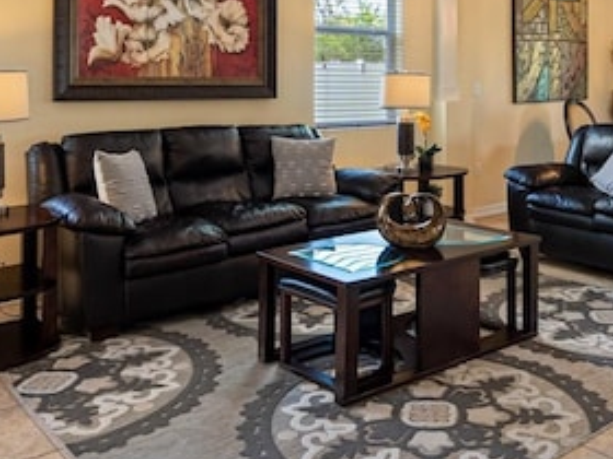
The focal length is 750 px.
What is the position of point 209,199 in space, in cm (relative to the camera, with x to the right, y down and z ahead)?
(-59, -20, 480)

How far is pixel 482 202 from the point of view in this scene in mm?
6696

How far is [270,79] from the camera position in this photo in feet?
17.5

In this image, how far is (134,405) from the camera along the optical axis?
3.11m

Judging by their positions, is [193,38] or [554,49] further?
[554,49]

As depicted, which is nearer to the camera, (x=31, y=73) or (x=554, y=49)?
(x=31, y=73)

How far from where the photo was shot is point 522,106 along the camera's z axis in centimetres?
691

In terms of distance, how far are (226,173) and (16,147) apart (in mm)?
1217

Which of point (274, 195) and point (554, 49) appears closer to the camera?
point (274, 195)

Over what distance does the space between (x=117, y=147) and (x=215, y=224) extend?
792 mm

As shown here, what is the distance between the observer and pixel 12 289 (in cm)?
370

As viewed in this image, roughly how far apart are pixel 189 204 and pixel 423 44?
2622 mm

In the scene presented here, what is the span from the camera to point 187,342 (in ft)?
12.5

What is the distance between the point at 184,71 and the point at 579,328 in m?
2.92

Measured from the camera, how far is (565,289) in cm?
442

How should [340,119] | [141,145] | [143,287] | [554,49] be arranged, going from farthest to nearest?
[554,49] > [340,119] > [141,145] > [143,287]

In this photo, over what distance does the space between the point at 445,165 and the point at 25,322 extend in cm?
351

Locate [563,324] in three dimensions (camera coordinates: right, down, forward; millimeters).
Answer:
(1318, 485, 3799)

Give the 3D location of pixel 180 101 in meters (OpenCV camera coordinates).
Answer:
(-0.81, -0.85, 5.02)

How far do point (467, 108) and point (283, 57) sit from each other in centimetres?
185

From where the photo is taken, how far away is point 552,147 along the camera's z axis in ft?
23.8

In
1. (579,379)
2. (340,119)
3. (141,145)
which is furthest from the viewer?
(340,119)

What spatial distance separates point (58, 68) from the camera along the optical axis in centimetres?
452
